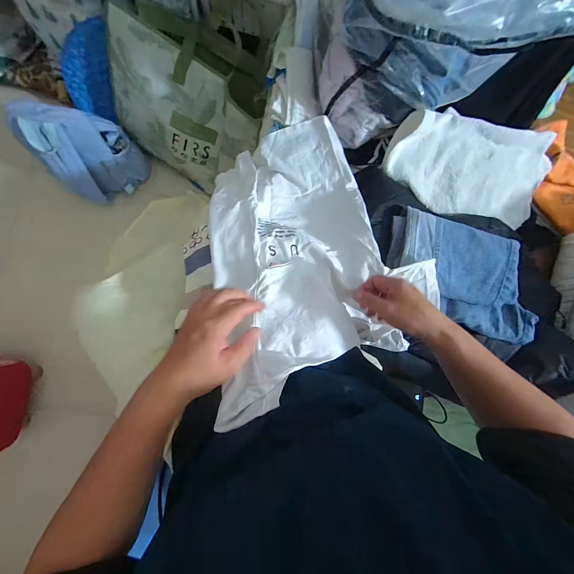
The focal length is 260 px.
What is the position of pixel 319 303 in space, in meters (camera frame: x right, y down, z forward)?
(0.051, 0.026, 0.404)

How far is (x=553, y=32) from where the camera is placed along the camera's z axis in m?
0.262

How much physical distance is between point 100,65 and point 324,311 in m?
0.974

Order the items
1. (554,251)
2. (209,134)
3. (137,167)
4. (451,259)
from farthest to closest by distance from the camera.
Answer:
(137,167)
(209,134)
(554,251)
(451,259)

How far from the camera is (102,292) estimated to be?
0.447 metres

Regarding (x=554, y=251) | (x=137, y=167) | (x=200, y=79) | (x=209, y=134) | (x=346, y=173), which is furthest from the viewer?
(x=137, y=167)

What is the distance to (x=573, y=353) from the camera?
1.432ft

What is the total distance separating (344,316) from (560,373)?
0.392 m

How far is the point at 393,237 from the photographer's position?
499 millimetres

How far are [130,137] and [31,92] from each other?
0.540m

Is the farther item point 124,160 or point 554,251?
point 124,160

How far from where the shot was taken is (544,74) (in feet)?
1.509

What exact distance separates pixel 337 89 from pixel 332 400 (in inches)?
20.64

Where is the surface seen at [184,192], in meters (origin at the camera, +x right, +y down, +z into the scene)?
(-0.365, -0.340, 0.919)

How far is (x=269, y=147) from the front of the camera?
1.810 feet

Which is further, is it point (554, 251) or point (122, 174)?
point (122, 174)

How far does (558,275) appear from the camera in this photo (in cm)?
58.6

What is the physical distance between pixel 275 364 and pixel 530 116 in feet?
2.280

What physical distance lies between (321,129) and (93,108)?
859 millimetres

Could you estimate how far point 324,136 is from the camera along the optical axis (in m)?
0.517

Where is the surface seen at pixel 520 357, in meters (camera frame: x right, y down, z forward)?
(0.409, 0.124, 0.449)

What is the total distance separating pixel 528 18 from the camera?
253mm
